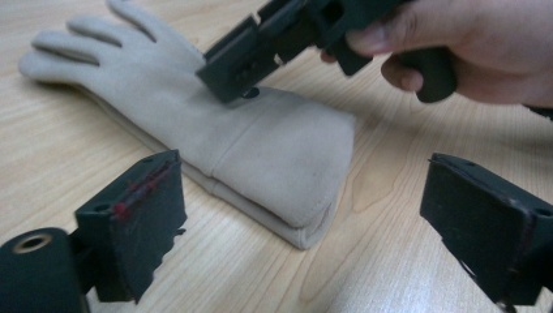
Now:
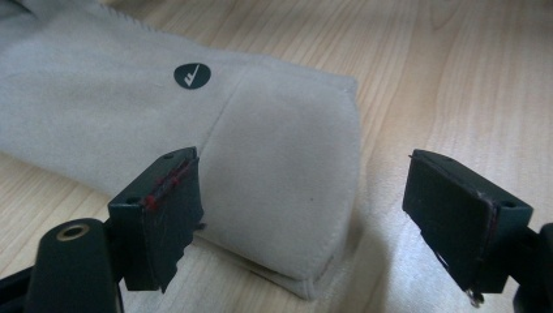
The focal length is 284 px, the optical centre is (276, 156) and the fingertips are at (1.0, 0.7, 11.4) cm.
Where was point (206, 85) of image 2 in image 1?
[255, 97]
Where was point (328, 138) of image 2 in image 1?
[331, 140]
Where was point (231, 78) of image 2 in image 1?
[273, 96]
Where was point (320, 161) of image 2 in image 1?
[323, 152]
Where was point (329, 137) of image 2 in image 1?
[332, 139]
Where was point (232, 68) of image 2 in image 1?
[274, 93]
